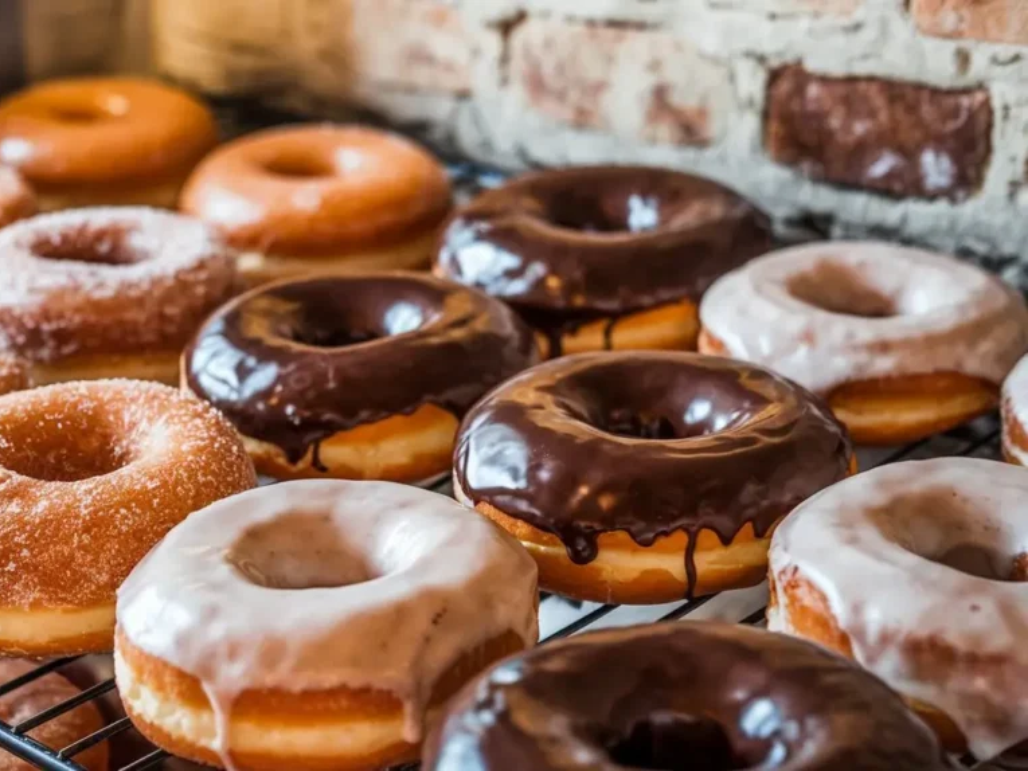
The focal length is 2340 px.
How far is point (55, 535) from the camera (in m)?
0.539
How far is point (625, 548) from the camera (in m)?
0.536
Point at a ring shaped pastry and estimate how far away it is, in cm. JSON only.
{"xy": [647, 470], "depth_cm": 53.2}
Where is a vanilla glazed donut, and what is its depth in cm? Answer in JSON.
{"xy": [315, 625], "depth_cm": 48.3}
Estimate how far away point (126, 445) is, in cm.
58.5
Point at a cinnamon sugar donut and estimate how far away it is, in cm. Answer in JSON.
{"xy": [50, 511], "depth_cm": 54.1}
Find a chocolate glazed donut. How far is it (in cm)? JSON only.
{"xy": [679, 709], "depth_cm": 46.5}
